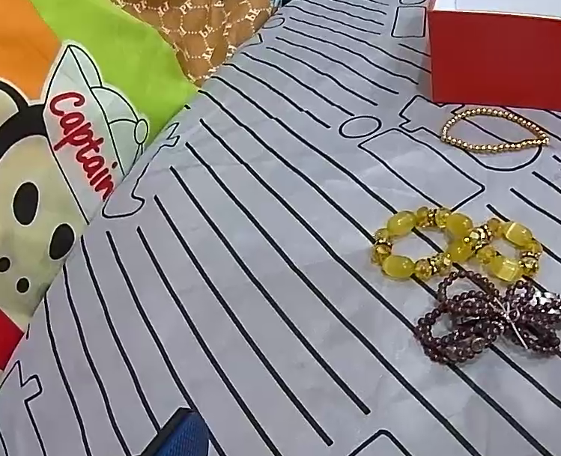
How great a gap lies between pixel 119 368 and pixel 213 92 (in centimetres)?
23.6

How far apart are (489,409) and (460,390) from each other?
1.4 centimetres

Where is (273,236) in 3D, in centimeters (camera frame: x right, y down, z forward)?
(-0.4, 0.5, 23.8)

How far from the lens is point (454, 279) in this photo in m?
0.189

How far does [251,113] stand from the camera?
12.86 inches

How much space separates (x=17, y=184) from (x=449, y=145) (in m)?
0.262

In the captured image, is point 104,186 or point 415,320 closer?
point 415,320

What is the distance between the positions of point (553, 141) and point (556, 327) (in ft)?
0.414

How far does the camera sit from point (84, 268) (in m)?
0.265

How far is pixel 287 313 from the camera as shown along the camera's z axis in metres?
0.204

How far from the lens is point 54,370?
217 millimetres

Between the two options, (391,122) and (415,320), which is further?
(391,122)

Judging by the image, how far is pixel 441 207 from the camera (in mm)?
221

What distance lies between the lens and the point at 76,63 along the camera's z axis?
0.289 meters

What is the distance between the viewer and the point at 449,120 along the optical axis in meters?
0.261

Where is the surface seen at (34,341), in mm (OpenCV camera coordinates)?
(-147, 59, 236)

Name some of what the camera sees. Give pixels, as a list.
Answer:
- gold bead bracelet [490, 129]
- purple bead bracelet [488, 321]
- yellow stone bracelet [456, 242]
